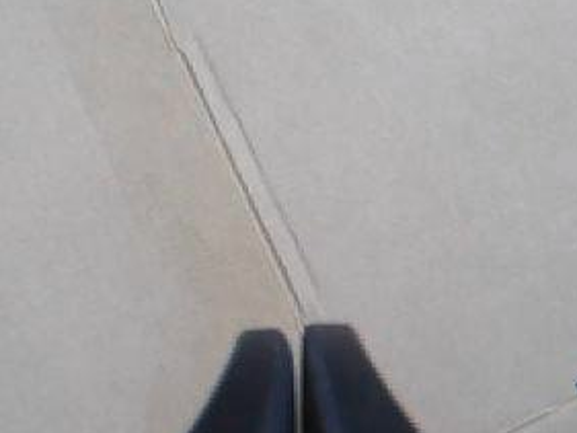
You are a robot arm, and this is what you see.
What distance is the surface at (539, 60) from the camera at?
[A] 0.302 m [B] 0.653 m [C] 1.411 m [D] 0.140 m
A

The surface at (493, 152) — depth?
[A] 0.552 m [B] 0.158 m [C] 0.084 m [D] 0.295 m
D

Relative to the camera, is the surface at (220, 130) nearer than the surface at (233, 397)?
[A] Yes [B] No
B

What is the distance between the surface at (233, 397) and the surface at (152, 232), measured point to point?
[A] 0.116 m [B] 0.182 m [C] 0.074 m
B

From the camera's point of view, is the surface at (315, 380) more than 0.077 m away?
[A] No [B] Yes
B

